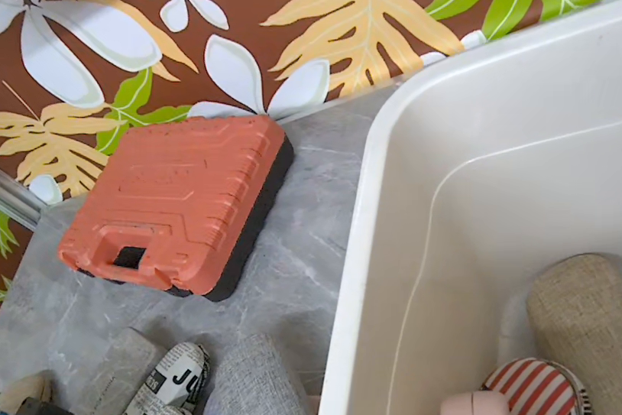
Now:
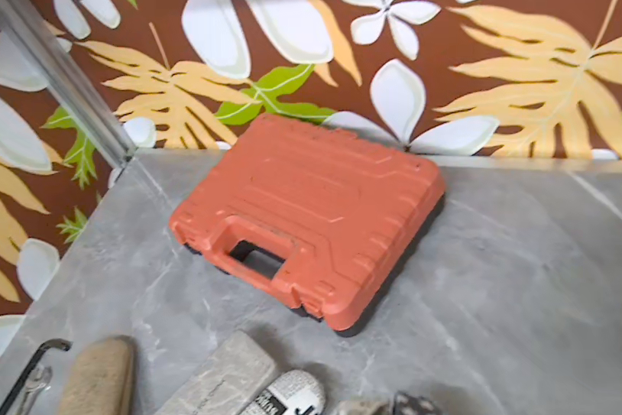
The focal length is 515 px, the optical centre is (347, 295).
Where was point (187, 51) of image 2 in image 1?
[45, 96]
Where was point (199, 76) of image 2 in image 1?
[65, 116]
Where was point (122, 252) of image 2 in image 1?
[38, 299]
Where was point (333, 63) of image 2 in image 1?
[165, 60]
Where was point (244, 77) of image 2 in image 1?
[101, 103]
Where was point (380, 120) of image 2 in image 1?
[231, 99]
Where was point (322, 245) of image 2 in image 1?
[177, 222]
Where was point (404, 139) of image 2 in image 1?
[260, 110]
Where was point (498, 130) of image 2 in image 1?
[332, 69]
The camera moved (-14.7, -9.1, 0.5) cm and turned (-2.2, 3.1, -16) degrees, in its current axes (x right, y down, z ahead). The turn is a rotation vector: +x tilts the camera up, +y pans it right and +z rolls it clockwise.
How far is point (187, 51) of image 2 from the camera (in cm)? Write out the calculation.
Same point in image 1: (45, 96)
Lens distortion: small, but non-square pixels can throw off triangulation
Depth by eye: about 63.3 cm
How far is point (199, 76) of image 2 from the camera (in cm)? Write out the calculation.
Same point in image 1: (65, 116)
Lens distortion: small, but non-square pixels can throw off triangulation
Depth by eye: about 65.9 cm
